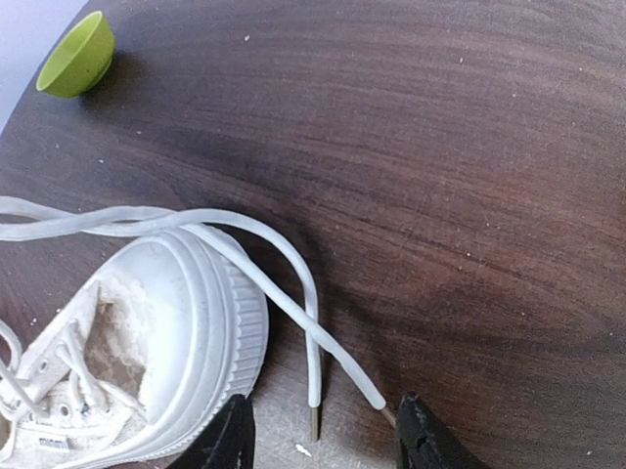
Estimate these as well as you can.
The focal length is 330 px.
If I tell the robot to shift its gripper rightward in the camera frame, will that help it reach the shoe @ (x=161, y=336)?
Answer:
No.
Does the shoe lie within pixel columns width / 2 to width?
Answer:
No.
